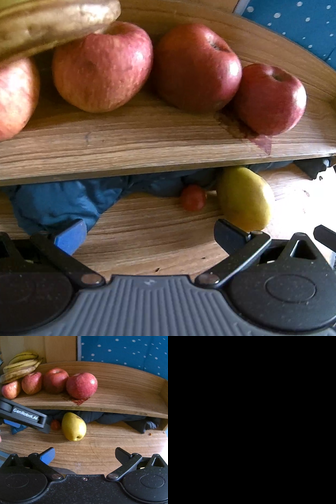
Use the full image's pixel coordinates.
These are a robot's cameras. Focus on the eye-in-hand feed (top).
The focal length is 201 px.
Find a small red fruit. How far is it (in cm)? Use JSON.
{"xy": [192, 198], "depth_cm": 17.6}
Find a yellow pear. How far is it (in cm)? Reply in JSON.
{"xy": [244, 201], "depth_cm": 15.9}
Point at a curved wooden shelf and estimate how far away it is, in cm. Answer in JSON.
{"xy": [137, 146], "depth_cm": 13.0}
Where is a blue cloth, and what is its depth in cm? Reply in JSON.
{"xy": [54, 203], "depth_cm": 13.0}
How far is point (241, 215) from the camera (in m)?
0.16
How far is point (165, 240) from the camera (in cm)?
17.2
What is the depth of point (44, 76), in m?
0.13
